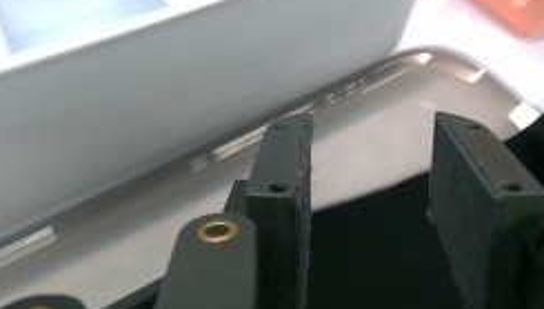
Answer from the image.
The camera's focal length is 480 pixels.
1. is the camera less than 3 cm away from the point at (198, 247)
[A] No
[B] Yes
A
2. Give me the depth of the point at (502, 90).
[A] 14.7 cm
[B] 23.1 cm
B
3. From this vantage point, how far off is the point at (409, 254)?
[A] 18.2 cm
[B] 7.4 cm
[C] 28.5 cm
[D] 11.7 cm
A
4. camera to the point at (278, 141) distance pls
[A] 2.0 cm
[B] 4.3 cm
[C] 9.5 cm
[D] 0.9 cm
C
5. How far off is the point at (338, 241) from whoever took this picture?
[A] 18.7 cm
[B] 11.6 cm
A
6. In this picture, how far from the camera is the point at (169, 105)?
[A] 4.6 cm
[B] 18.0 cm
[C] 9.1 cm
B
